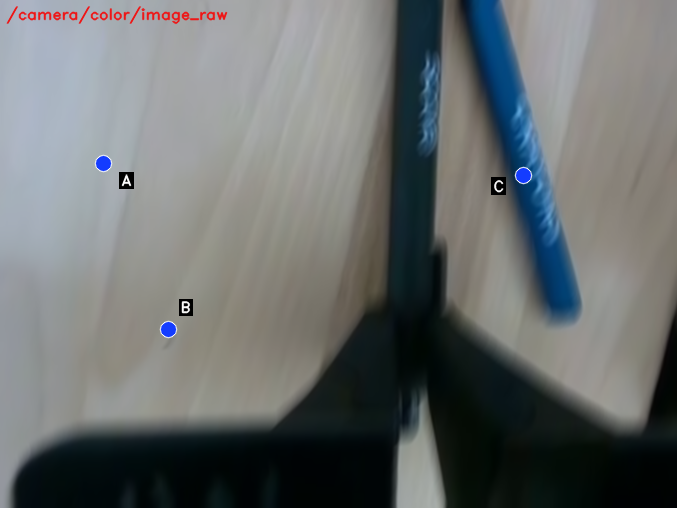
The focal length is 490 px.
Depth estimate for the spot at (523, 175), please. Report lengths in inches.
That's 3.6 inches.

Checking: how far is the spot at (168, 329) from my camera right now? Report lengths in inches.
It's 3.5 inches away.

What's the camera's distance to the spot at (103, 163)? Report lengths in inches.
About 3.3 inches from the camera.

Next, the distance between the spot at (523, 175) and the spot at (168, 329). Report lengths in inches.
I'd say 2.9 inches.

